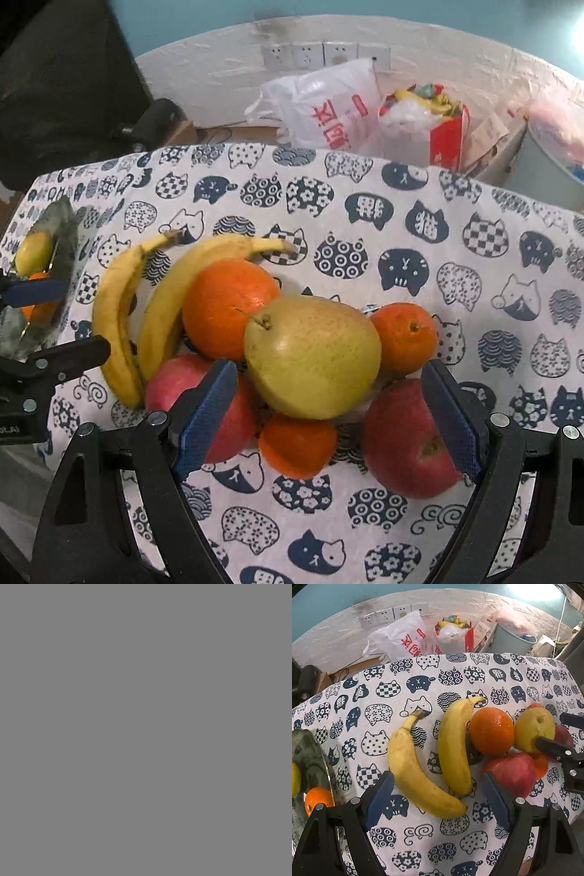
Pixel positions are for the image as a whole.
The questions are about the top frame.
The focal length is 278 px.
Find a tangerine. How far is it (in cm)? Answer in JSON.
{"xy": [404, 337], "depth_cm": 15.3}
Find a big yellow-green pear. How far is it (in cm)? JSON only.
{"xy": [312, 355], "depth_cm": 11.2}
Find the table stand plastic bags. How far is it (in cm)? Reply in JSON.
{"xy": [328, 104], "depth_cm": 51.7}
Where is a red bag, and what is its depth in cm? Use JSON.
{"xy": [433, 123], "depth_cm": 42.3}
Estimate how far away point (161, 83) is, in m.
0.619
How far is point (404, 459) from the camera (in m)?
0.118
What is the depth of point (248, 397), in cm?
14.5
